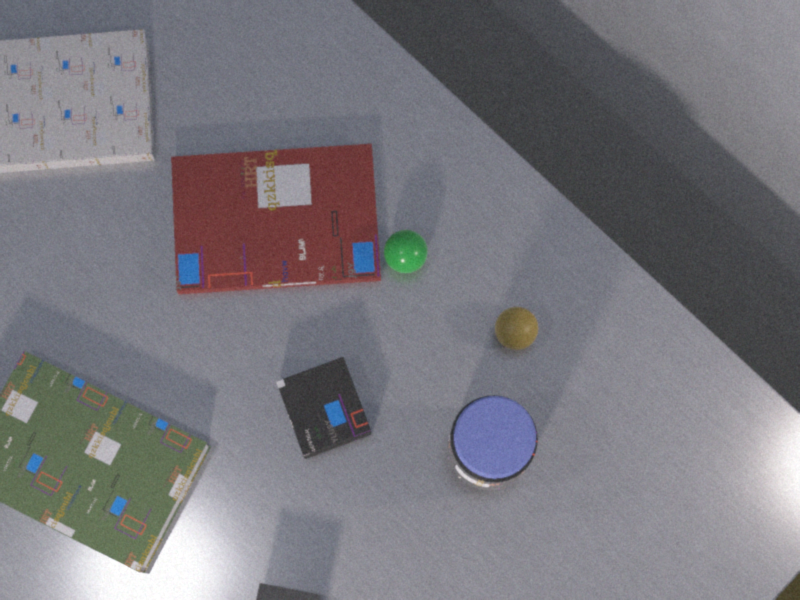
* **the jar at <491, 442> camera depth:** 1.4 m
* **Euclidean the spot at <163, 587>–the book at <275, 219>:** 0.4 m
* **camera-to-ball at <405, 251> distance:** 1.5 m
